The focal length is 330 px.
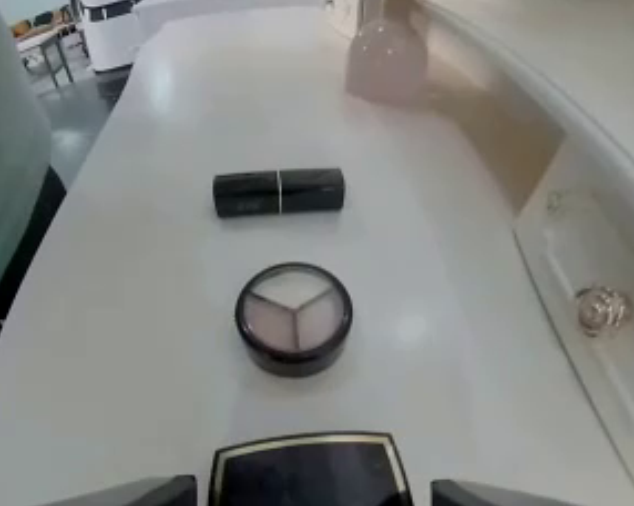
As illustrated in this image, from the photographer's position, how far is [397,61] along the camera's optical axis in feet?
0.953

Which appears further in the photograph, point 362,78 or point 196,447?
point 362,78

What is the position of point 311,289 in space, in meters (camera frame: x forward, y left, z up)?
(0.154, 0.003, -0.017)

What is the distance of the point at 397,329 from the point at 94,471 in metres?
0.145

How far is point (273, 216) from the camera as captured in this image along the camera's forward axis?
198mm

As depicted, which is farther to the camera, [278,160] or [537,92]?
[278,160]

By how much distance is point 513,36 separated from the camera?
19.2cm

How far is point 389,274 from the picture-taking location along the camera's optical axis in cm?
17.2

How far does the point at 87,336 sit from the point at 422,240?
185 millimetres

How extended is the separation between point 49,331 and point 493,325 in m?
0.226

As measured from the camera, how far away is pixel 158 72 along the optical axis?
15.28 inches

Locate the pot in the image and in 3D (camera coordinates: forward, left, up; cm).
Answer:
(293,316), at (14.3, 1.0, -2.7)

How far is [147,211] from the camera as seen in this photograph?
20.0 cm

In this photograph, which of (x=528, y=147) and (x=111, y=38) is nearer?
(x=528, y=147)

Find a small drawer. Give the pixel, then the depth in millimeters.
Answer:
[608,320], 110 millimeters

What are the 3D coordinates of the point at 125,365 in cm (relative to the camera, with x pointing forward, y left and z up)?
(13.0, 8.6, -4.8)

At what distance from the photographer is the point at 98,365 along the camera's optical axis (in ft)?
0.424

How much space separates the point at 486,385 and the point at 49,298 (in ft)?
0.747

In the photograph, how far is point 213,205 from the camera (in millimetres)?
204
